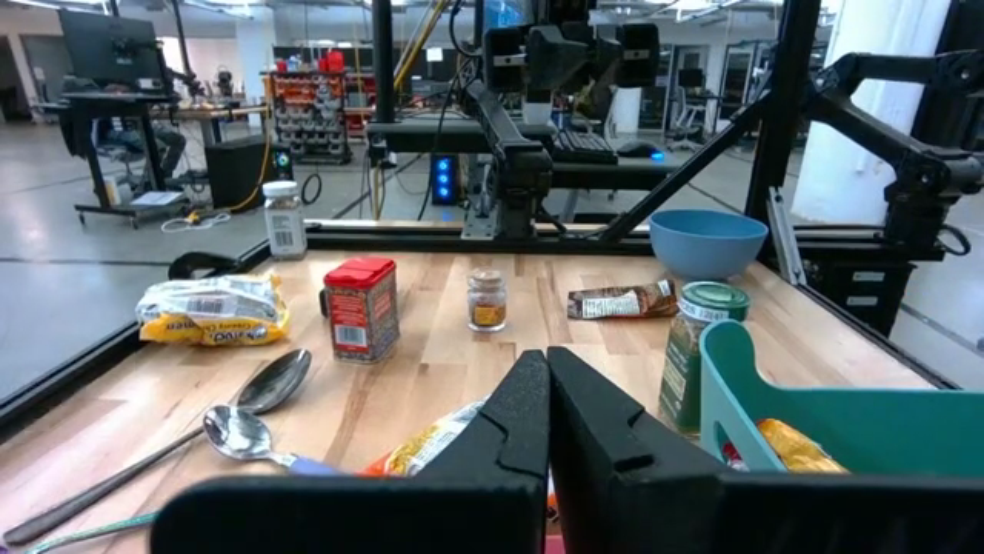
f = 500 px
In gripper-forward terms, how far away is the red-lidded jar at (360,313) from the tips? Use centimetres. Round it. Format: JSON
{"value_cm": 31}
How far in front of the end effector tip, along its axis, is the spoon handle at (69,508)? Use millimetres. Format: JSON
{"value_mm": 133}
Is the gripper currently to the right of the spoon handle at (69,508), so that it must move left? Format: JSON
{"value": true}
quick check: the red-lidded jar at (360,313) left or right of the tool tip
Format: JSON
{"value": "left"}
